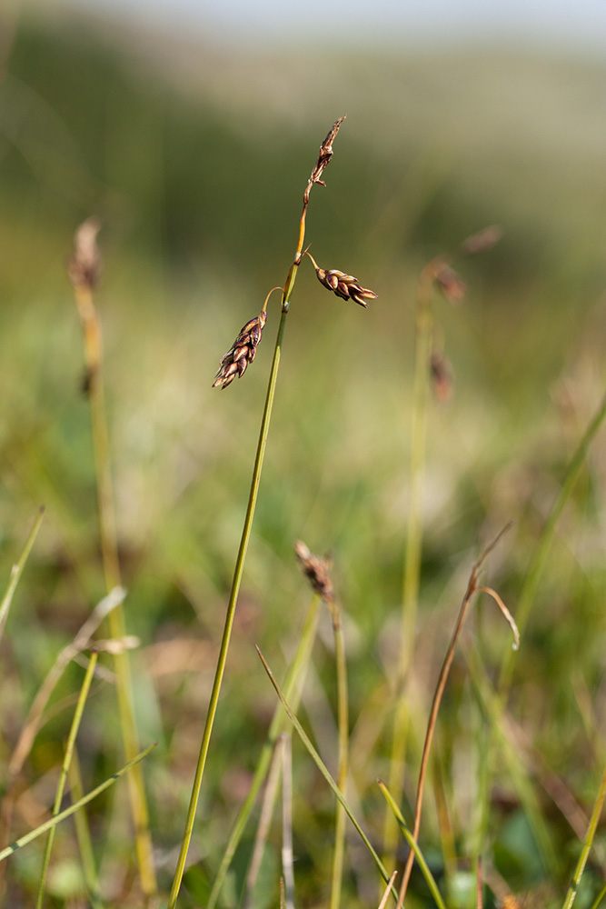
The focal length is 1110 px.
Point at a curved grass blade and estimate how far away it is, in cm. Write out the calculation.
Pixel: (324, 773)
Opposite edges: (255, 645), (395, 898)
Apparent span = √((395 - 255)² + (898 - 645)²) = 289 px
True span ≈ 4.2 cm
Distance = focal length · true span / apparent span = 1110 · 4.2 / 289 = 16.1 cm
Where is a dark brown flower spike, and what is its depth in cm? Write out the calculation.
Pixel: (323, 156)
Opposite edges: (306, 199), (341, 116)
Apparent span = √((341 - 306)² + (199 - 116)²) = 90 px
True span ≈ 1.2 cm
Distance = focal length · true span / apparent span = 1110 · 1.2 / 90 = 14.8 cm
